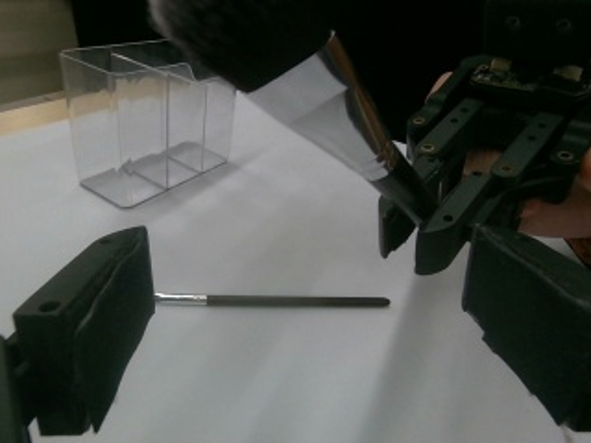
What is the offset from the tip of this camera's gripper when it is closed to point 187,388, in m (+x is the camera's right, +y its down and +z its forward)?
(-0.054, 0.072, 0.072)

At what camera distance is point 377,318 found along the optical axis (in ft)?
0.811

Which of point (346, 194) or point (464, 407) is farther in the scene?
point (346, 194)

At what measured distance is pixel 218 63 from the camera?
62mm

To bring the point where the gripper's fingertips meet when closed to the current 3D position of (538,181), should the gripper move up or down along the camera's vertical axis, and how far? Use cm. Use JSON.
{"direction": "up", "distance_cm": 2.2}

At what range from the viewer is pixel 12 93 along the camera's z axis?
1.336 metres

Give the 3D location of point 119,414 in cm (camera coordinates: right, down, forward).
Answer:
(-7.7, 8.4, 16.8)

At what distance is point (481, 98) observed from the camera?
7.69 inches

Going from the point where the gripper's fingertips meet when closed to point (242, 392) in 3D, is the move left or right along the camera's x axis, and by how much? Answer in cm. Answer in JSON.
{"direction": "left", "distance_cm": 2.8}

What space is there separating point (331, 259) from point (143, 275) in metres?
0.208

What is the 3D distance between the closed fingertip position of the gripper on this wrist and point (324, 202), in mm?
240

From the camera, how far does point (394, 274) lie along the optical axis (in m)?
0.287

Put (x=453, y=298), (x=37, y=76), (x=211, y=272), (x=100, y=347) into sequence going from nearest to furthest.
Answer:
(x=100, y=347)
(x=211, y=272)
(x=453, y=298)
(x=37, y=76)

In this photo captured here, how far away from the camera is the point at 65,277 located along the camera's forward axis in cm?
6.9

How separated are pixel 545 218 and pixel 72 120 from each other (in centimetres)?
30.9

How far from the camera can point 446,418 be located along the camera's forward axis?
0.657 ft

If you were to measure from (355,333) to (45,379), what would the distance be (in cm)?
19.3

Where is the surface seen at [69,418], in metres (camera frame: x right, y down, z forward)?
(-0.037, 0.032, 0.062)

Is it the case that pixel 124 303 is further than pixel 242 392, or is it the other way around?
pixel 242 392

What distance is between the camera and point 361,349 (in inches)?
8.85

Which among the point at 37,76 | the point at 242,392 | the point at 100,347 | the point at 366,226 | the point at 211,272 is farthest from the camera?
the point at 37,76

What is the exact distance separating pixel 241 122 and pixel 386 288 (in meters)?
0.281

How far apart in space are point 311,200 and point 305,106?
0.900 ft

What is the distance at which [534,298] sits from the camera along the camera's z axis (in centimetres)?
7.5

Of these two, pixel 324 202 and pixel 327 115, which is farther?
pixel 324 202

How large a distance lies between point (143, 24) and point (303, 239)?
1121mm

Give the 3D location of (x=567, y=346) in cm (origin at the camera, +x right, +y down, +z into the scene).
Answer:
(4.4, 2.0, 6.8)
